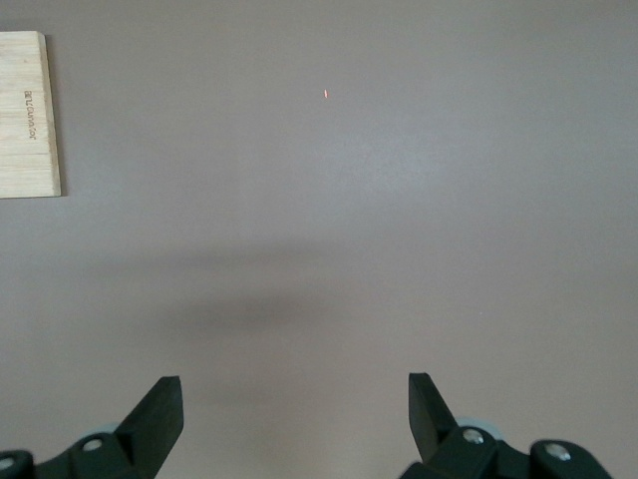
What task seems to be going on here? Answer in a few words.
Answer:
Possibly reaching for a wooden object
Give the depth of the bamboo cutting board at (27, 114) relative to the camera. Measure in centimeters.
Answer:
56.3 cm
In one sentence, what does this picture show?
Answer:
A plain grey surface seen from above, with a pale wooden block or board partly in view at the upper left and two black gripper fingers at the bottom edge.
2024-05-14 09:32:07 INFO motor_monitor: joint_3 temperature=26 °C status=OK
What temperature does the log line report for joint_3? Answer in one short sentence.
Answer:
The log reports 26 °C for joint_3.
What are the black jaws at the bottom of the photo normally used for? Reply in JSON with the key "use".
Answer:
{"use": "gripping and holding objects"}
